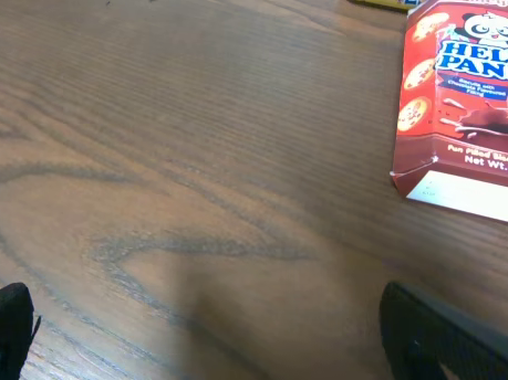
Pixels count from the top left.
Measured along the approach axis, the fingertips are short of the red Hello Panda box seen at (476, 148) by 0.092 metres.
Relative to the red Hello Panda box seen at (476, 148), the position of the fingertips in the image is lower.
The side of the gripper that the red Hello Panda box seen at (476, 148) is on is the right.
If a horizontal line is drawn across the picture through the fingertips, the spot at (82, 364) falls below it.
